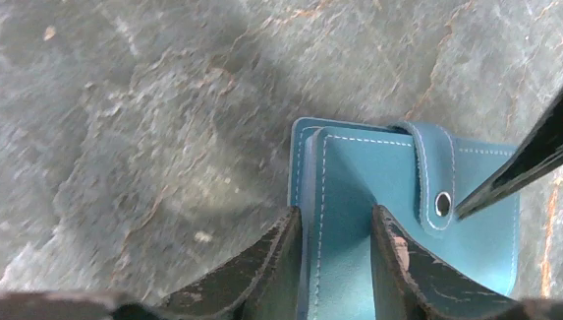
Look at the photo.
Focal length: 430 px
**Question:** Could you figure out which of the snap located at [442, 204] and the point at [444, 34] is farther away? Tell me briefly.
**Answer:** The point at [444, 34] is further.

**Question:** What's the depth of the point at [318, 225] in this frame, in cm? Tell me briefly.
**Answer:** Its depth is about 14.0cm.

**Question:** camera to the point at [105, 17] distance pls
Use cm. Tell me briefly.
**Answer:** Maybe 13.6cm.

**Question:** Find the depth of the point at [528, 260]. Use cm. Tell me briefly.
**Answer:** Roughly 21.9cm.

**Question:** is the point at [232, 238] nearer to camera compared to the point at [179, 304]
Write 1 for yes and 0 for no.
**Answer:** 0

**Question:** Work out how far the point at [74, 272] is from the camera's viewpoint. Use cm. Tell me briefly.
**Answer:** 13.1cm.

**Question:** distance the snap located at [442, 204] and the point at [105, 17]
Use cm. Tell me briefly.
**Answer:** I'd say 12.9cm.

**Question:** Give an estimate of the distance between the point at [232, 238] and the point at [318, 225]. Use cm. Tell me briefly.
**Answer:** ~3.1cm

